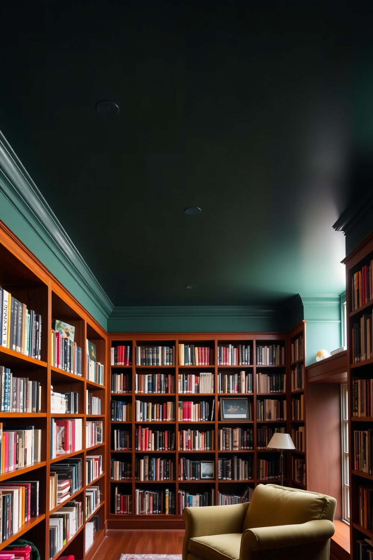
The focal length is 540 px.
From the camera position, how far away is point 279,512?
171 inches

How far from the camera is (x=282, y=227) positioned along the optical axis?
4188 millimetres

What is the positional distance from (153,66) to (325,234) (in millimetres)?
2533

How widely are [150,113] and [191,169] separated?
676mm

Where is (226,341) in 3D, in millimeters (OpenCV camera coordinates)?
(552, 850, 7551)

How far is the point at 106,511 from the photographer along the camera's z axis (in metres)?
6.84

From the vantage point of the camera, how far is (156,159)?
3.04 meters

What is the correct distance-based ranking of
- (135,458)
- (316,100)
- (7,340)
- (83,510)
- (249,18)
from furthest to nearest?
(135,458) > (83,510) > (7,340) > (316,100) > (249,18)

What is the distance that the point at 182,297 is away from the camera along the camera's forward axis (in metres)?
6.78

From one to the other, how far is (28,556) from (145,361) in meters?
4.07

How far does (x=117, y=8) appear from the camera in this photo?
1877 mm

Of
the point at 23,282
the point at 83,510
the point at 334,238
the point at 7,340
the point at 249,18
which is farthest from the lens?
the point at 83,510

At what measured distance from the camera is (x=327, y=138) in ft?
9.20

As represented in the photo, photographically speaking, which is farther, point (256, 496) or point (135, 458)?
point (135, 458)

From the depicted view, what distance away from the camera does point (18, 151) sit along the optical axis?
2.89 metres

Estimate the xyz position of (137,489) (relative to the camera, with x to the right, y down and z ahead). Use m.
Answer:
(-0.64, 2.71, 7.04)

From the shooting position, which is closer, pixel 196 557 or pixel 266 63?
pixel 266 63

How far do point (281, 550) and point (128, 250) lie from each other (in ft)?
8.68

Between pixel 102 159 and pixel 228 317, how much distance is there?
183 inches

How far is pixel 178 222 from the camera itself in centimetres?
410

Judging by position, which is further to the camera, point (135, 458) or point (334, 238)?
point (135, 458)

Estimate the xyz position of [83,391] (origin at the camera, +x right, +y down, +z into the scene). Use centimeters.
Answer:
(-101, 109, 529)

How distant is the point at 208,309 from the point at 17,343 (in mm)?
4319
